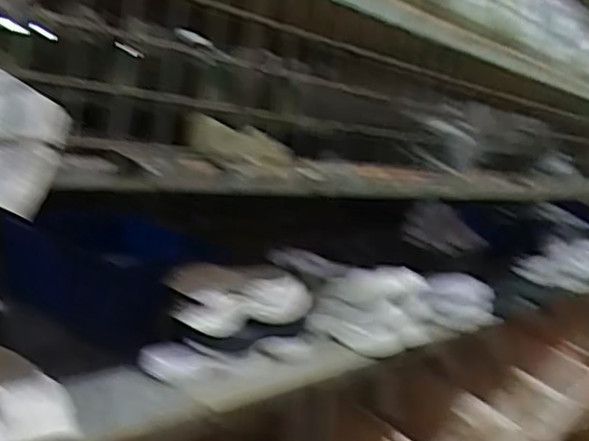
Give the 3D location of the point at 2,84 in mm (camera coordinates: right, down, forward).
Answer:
(-311, -145, 641)

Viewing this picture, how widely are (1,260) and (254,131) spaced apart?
0.85 metres

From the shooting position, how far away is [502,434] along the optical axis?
213.6 centimetres

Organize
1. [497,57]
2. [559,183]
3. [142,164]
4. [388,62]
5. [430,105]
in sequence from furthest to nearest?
[559,183] → [497,57] → [430,105] → [388,62] → [142,164]

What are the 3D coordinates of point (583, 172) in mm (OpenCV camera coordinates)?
(1079, -180, 2428)

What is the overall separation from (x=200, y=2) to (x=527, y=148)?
1516 mm

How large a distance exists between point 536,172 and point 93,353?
1735 mm

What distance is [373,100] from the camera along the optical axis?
47.45 inches

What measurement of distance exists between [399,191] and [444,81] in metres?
0.25

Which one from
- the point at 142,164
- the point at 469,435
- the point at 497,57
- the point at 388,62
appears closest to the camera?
the point at 142,164

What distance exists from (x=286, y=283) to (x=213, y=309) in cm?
17.4

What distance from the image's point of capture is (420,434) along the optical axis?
2177 millimetres

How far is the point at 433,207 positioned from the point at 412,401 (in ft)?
2.95

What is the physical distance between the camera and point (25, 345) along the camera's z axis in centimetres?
117.0

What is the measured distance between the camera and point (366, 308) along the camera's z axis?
4.512 ft

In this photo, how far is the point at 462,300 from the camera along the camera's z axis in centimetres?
166.5

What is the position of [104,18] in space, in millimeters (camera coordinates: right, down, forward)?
(-254, -271, 814)

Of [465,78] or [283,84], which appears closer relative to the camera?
[283,84]

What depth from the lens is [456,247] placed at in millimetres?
2795

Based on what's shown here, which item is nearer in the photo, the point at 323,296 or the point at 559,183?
the point at 323,296

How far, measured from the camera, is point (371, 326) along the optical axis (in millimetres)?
1401

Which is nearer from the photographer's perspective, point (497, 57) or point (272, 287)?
point (272, 287)

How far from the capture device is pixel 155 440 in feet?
3.03
